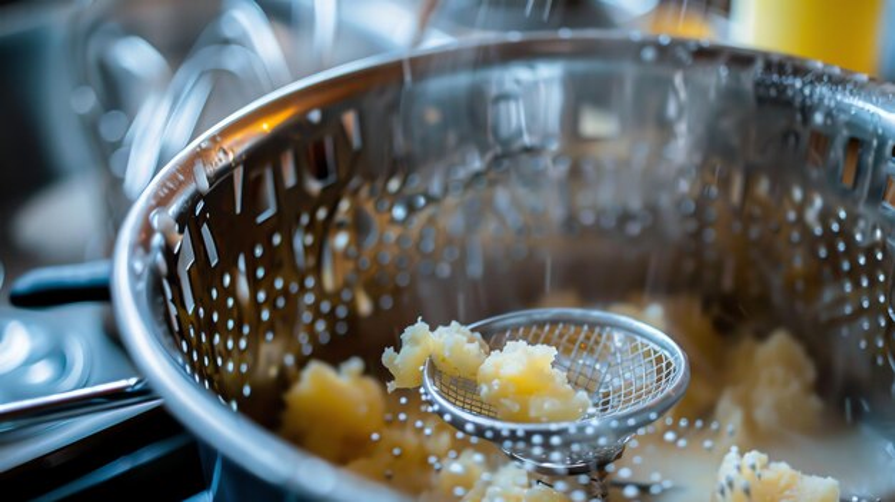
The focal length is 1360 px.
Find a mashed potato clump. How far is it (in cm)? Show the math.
Location: (491, 372)
Opposite edges: (388, 348), (589, 402)
Apparent size = sqrt((589 - 388)**2 + (402 - 348)**2) = 208 px
True size ~ 5.5 cm
Distance = focal length * true size / apparent size = 1360 * 5.5 / 208 = 36.0 cm
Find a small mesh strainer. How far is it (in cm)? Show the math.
Location: (589, 366)
Opposite edges: (435, 409), (686, 366)
Apparent size = sqrt((686 - 435)**2 + (409 - 366)**2) = 255 px
True size ~ 7.2 cm
Distance = focal length * true size / apparent size = 1360 * 7.2 / 255 = 38.4 cm
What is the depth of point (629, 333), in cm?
40.4
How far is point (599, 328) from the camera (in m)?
0.41
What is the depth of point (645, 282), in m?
0.45
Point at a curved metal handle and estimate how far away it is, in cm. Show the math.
Location: (62, 285)
Opposite edges: (10, 293), (110, 276)
Apparent size = sqrt((110 - 10)**2 + (293 - 276)**2) = 101 px
True size ~ 2.7 cm
Distance = focal length * true size / apparent size = 1360 * 2.7 / 101 = 36.4 cm
